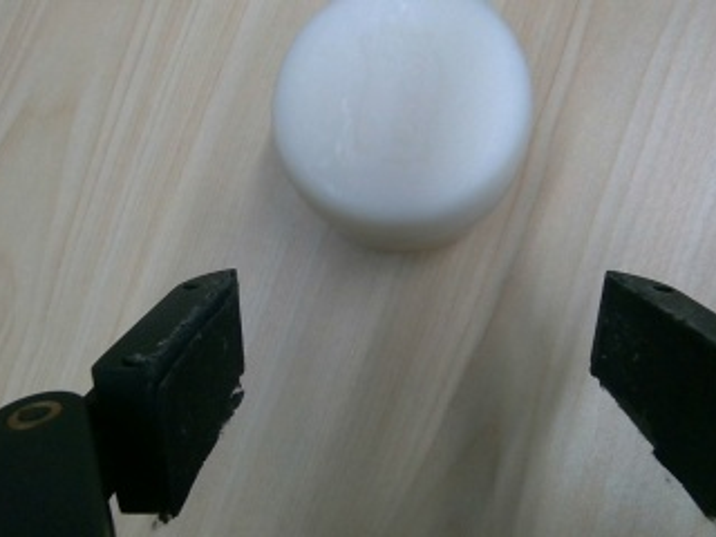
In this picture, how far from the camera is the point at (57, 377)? 16.5cm
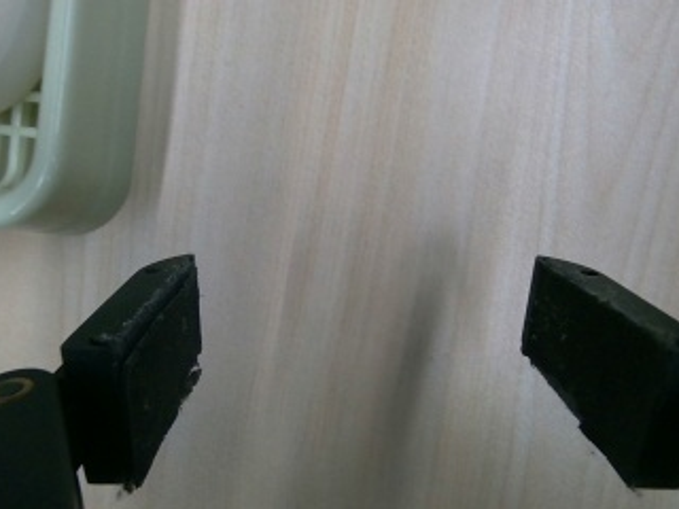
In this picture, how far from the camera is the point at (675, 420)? 6.8cm
